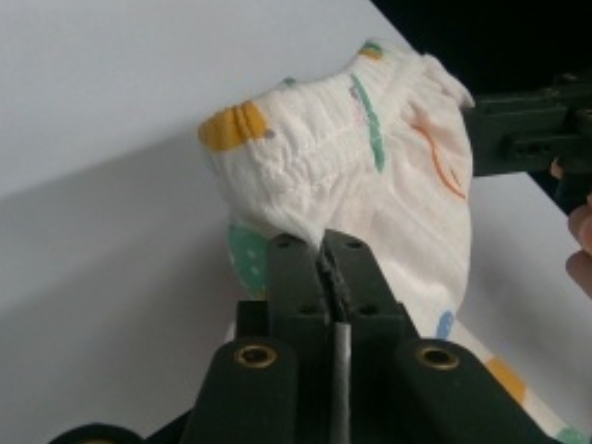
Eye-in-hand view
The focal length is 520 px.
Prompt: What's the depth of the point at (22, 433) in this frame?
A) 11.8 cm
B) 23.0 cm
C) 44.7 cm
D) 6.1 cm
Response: A

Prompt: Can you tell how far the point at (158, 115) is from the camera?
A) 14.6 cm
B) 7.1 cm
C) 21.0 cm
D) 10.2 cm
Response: C

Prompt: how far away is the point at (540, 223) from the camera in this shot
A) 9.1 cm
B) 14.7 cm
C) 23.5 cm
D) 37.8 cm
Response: D

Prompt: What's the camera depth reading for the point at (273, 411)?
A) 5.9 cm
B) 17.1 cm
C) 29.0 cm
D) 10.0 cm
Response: A

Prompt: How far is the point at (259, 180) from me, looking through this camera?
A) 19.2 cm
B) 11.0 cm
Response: B

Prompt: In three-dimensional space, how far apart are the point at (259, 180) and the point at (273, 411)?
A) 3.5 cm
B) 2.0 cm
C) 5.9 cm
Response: C

